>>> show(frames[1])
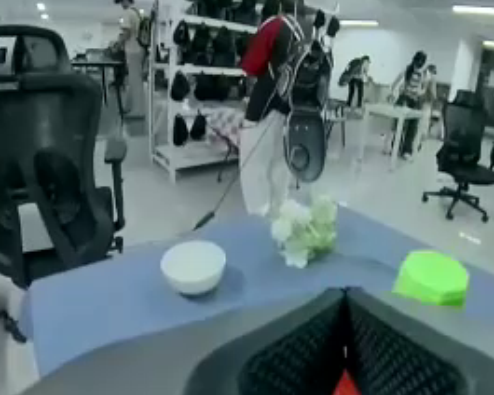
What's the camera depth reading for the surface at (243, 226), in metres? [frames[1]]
About 0.65 m
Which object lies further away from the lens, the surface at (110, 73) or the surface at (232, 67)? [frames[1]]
The surface at (110, 73)
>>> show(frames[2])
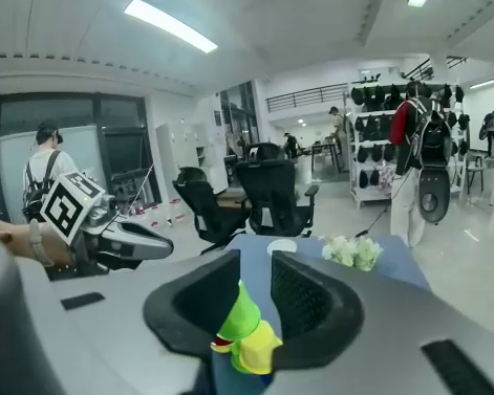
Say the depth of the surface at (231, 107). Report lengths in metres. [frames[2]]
About 4.52 m
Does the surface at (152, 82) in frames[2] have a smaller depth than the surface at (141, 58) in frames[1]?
Yes
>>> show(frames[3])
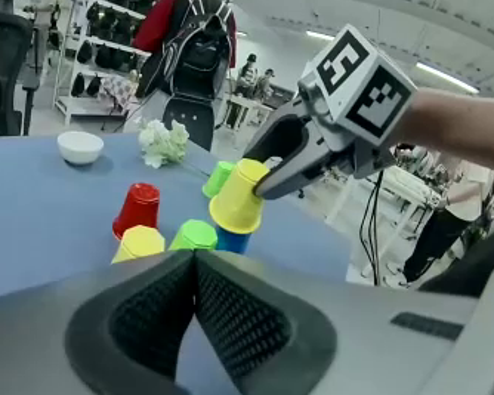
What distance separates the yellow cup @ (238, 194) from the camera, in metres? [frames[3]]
About 0.27 m
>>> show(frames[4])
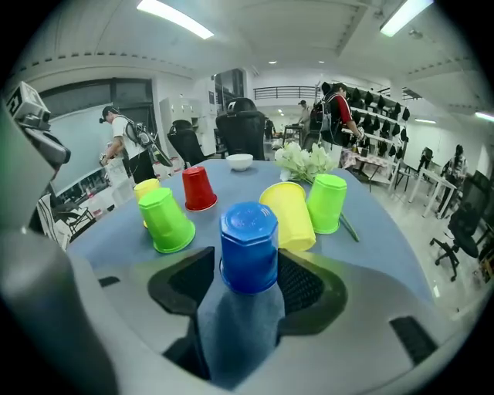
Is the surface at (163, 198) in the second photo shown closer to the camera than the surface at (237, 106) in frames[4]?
No
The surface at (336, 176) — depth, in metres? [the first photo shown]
About 2.97 m
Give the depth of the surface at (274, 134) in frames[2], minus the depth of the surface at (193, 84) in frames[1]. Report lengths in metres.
1.84 m
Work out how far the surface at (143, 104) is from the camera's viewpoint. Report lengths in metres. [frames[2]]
About 2.68 m
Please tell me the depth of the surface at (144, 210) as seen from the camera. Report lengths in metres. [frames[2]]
About 2.63 m
